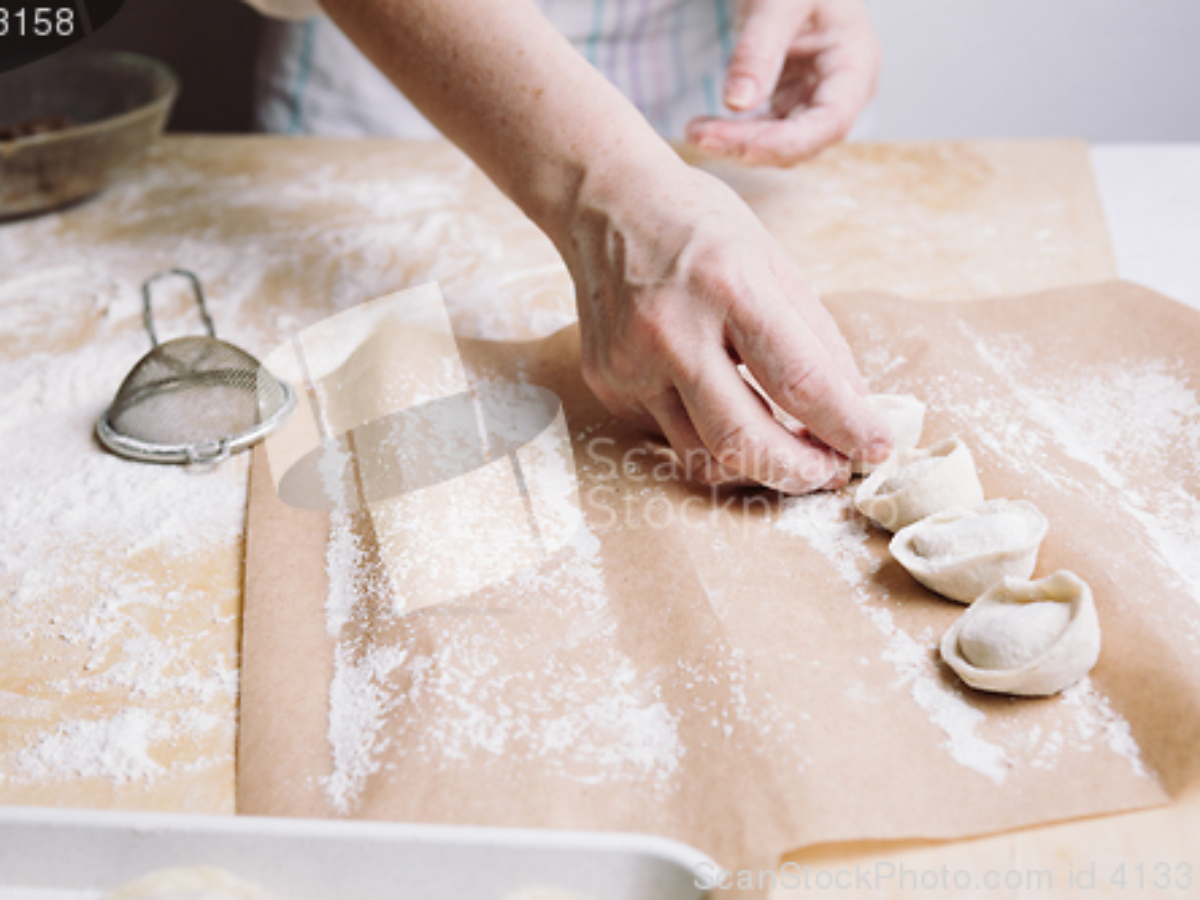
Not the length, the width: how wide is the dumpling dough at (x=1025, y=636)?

1.8 inches.

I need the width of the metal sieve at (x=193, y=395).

2.9 inches.

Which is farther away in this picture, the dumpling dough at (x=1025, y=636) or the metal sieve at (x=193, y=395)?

The metal sieve.

